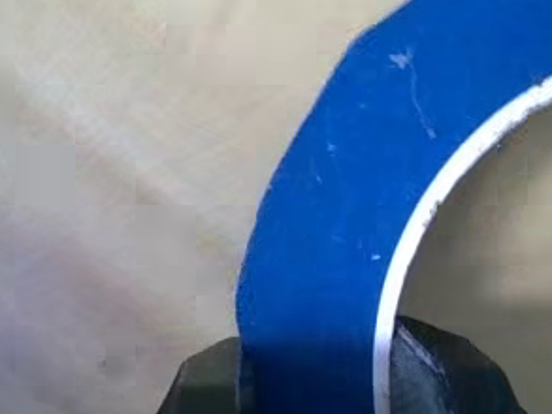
What depth does the camera see the surface at <17, 286> at?
=> The depth is 11.5 cm.
Do you see a blue tape anywhere?
=> yes
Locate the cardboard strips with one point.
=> I can't see the cardboard strips here.
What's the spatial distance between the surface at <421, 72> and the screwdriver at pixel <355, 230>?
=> I can't find the screwdriver in this picture.
